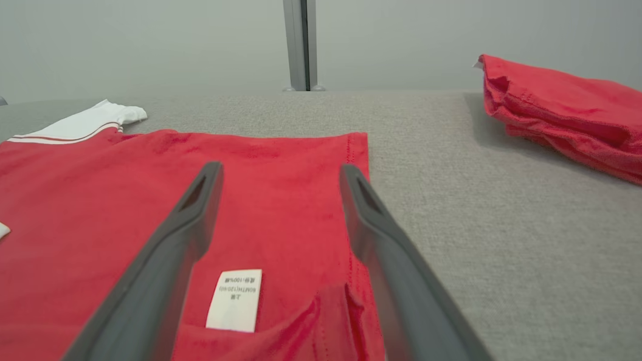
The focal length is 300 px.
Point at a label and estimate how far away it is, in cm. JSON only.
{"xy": [236, 294], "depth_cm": 16.4}
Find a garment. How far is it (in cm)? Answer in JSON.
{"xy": [79, 183], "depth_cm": 26.2}
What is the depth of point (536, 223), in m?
0.191
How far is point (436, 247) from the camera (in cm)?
18.3
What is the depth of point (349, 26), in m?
0.624
